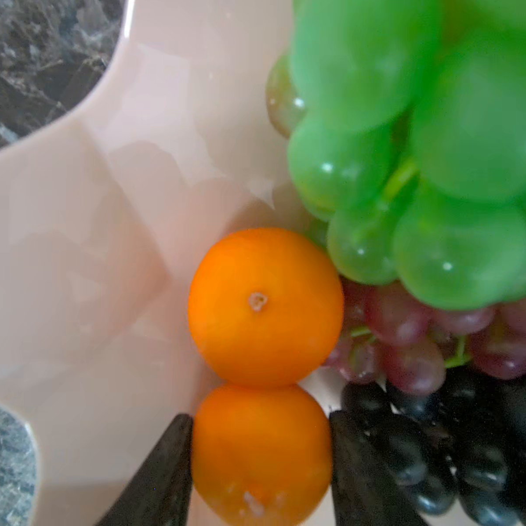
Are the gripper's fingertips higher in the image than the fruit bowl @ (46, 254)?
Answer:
Nope
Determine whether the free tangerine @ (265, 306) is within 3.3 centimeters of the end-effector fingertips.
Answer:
Nope
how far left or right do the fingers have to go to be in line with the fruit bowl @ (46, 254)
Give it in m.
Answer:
Left by 0.048 meters
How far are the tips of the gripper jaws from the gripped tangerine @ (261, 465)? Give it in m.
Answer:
0.019 meters
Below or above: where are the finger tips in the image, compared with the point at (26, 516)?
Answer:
Above
